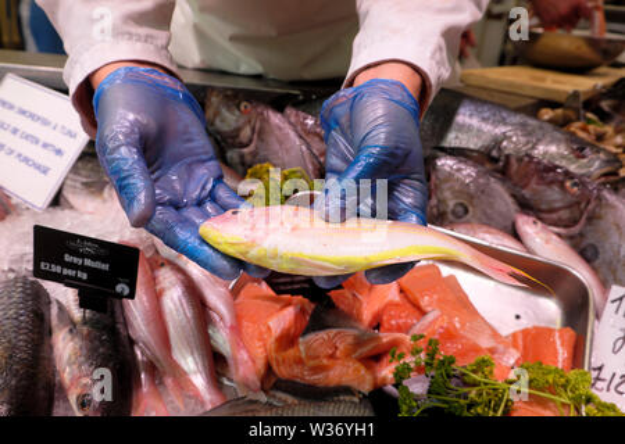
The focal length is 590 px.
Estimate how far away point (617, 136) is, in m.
0.819
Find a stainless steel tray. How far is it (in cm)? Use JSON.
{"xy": [529, 299], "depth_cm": 58.8}
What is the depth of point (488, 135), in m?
0.724
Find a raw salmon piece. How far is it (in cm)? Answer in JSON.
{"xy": [336, 358], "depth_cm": 49.1}
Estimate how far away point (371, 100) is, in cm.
45.7
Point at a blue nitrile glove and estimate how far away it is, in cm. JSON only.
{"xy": [163, 161], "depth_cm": 47.5}
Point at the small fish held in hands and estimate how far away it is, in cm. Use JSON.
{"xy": [336, 244], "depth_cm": 40.1}
